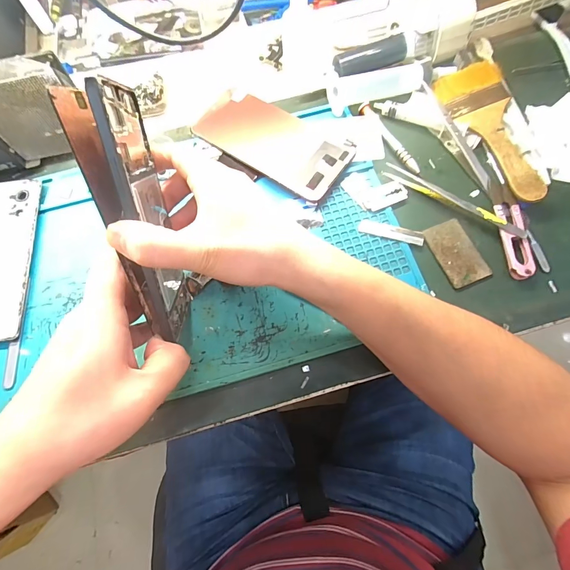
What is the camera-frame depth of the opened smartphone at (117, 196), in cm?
22.5
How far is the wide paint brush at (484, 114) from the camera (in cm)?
32.5
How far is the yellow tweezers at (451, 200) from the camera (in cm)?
30.9
